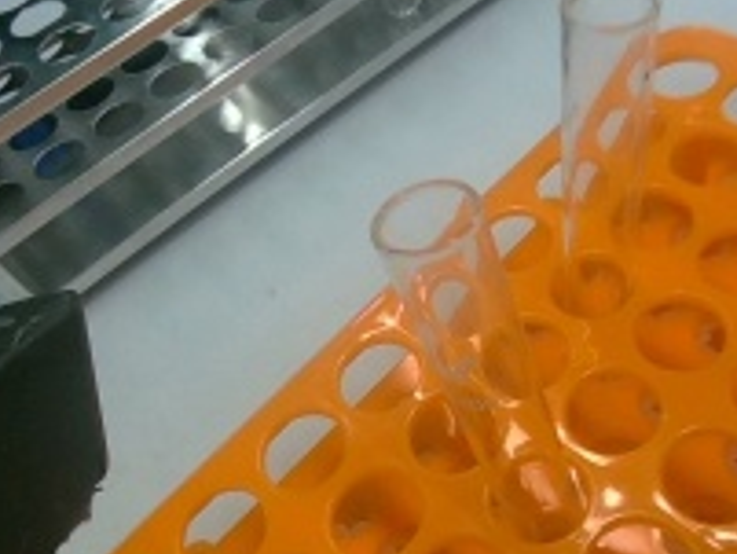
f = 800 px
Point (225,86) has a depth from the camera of 10.8 inches.
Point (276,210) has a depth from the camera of 11.4 inches.
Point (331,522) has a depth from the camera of 6.1 inches.
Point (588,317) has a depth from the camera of 6.5 inches.
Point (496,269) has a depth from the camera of 4.3 inches.
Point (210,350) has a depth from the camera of 10.1 inches.
